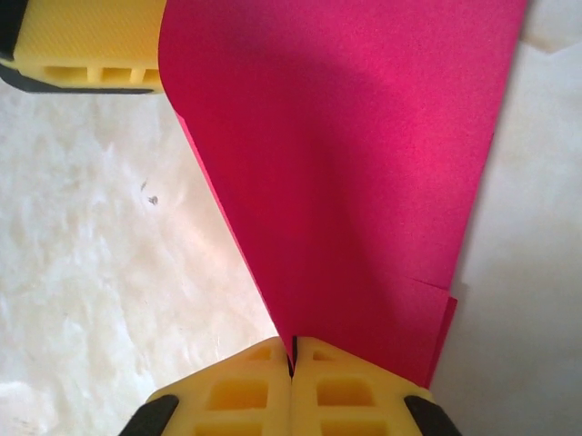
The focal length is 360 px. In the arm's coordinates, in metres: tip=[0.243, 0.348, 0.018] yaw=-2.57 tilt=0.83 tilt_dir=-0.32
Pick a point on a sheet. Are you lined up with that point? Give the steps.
Sheet: at (346, 163)
Spot straight below the gripper: (310, 351)
Gap right in the picture ≈ 0.017 m
Gap up in the picture ≈ 0.050 m
Picture right, in the arm's axes = (cos(yaw), sin(yaw)) = (cos(-2.57), sin(-2.57)) = (-0.841, -0.541)
Picture up, in the arm's axes = (-sin(yaw), cos(yaw)) = (0.541, -0.841)
Move = gap right · picture right + gap up · picture up = 0.017 · (-0.841, -0.541) + 0.050 · (0.541, -0.841) = (0.013, -0.051) m
Goal = tip + move = (0.243, 0.348) + (0.013, -0.051) = (0.256, 0.297) m
Length of the move = √(0.013² + (-0.051)²) = 0.053 m
Lined up (within 0.02 m)? 0.053 ≥ 0.02, so no
